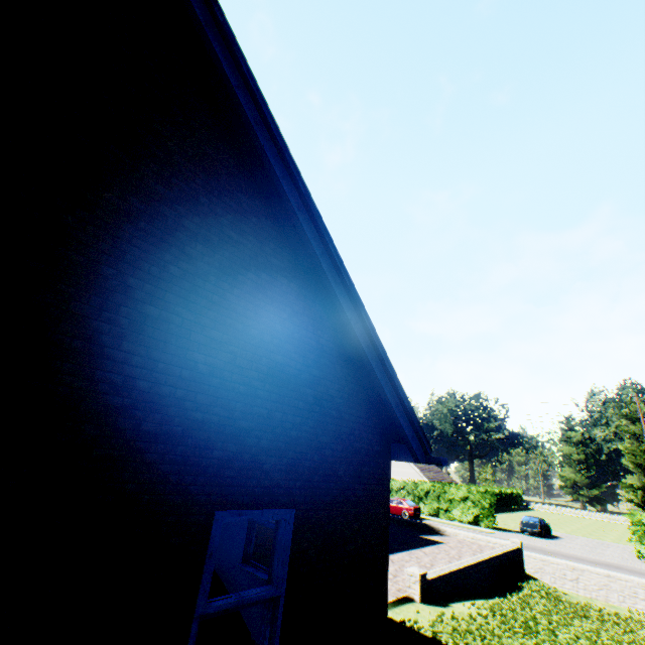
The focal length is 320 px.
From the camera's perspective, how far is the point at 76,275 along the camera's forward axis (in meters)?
2.59

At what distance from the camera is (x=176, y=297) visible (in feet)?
10.4

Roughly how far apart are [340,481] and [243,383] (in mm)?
2027

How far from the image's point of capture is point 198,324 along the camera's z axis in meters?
3.28

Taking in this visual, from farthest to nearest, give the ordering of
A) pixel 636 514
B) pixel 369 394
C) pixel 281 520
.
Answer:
1. pixel 636 514
2. pixel 369 394
3. pixel 281 520

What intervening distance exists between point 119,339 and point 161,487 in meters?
1.31

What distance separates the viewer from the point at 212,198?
3703 millimetres

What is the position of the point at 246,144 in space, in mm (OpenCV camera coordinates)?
(-960, -2245, 4070)

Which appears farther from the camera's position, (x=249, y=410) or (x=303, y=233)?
(x=303, y=233)

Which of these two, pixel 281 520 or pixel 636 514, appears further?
pixel 636 514

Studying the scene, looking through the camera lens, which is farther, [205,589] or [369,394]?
[369,394]

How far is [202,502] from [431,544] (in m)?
15.5

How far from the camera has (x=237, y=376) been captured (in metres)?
3.50

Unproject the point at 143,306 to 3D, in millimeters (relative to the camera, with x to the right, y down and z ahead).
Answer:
(-1622, -142, 2924)

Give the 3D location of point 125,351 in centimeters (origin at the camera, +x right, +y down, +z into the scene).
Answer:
(-168, 24, 275)

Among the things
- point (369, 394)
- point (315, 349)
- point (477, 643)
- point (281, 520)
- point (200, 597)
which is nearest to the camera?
point (200, 597)

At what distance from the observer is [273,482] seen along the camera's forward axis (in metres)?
3.59

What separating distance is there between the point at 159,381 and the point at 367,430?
10.6 feet

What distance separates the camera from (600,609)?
12.9 metres

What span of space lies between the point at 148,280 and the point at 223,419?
1535 mm

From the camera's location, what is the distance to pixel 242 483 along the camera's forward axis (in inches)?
130

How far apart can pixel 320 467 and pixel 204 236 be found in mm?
3149

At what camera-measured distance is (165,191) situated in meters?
3.29
